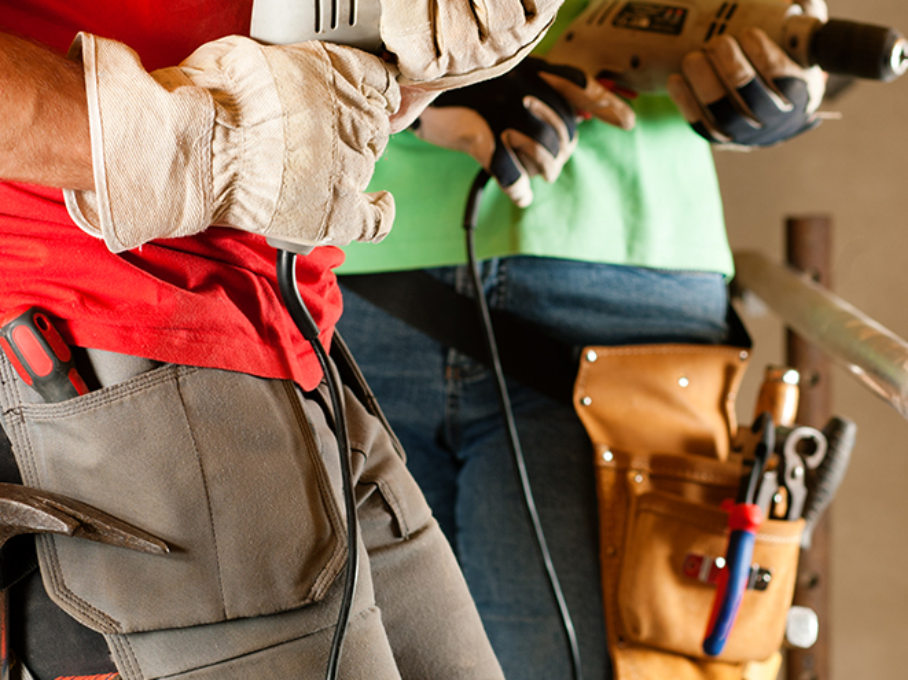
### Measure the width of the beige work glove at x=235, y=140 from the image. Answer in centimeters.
approx. 11.9 cm

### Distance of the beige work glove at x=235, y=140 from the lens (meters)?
approx. 1.094 m

